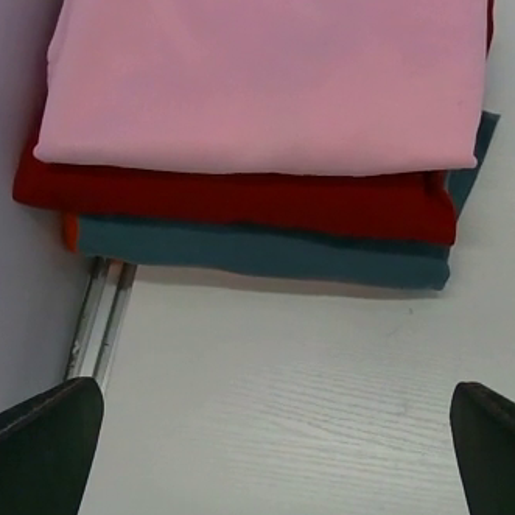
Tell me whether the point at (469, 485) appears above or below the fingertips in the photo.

Below.

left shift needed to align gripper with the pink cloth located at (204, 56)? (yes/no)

Yes.

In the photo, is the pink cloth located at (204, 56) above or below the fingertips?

Above.

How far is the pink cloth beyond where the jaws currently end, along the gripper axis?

252 millimeters.

